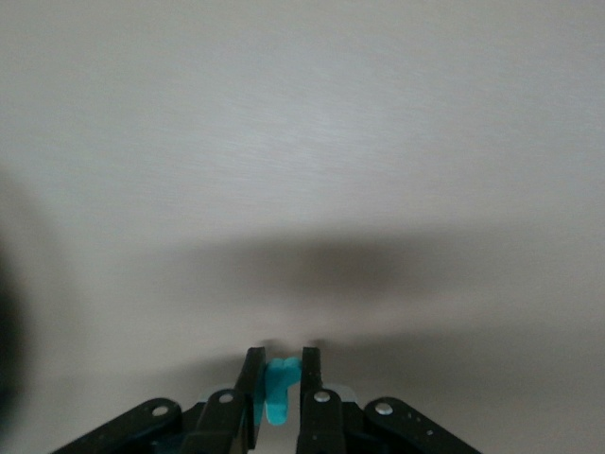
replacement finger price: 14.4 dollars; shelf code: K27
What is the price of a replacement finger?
A replacement finger costs 14.4 dollars.

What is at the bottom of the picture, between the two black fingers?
A small teal piece with rounded ends

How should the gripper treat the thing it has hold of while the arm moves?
Keep a steady, gentle grip on it so that it doesn't slip out or get squashed.

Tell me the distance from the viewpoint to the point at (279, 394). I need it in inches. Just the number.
5.8

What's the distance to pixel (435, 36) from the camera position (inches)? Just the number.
6.3

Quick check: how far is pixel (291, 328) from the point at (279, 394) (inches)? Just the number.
1.3

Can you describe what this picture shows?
A black two-fingered gripper holds a small teal piece in front of a plain, pale grey surface with soft shadows on it.

